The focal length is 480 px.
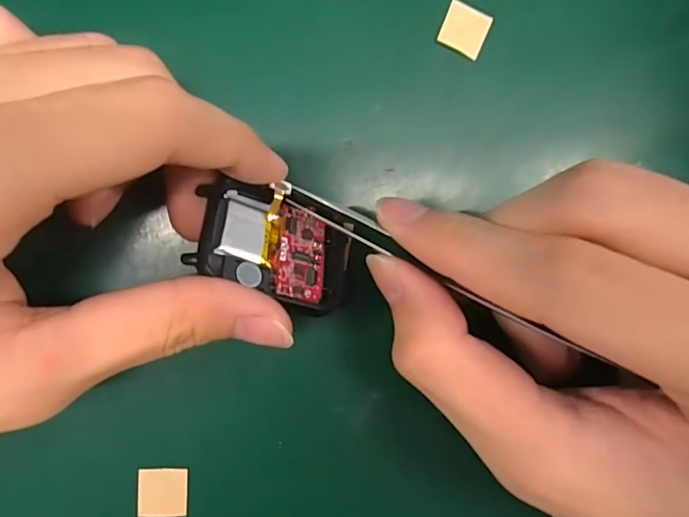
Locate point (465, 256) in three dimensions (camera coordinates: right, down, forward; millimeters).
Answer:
(29, -1, 123)

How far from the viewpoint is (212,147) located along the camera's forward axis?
0.360 ft

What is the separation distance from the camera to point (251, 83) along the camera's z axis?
41.4 centimetres

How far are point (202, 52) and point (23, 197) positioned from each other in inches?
14.60

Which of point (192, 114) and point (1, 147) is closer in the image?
point (1, 147)

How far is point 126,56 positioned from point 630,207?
11.8 cm

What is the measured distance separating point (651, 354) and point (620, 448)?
0.088ft

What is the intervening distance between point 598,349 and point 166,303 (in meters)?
0.10

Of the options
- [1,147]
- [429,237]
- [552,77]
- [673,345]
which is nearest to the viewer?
[1,147]

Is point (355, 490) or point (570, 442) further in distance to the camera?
point (355, 490)

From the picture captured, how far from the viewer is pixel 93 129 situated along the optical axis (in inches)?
3.40

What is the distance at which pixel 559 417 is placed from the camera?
4.78 inches

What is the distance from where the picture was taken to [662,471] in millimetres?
115

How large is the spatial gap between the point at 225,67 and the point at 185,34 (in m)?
0.04

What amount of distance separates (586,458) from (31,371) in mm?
126

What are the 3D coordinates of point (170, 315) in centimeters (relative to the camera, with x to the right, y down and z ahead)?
(-4.2, 1.4, 11.0)

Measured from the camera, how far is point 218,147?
0.11 meters

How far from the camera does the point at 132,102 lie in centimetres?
9.2

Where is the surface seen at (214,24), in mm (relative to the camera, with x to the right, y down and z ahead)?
(-113, -201, 398)

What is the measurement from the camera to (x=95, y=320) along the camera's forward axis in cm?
10.4

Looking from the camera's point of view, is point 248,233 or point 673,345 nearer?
point 673,345

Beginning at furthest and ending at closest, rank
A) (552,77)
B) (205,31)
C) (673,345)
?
(205,31)
(552,77)
(673,345)

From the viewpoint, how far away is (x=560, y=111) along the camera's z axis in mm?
290
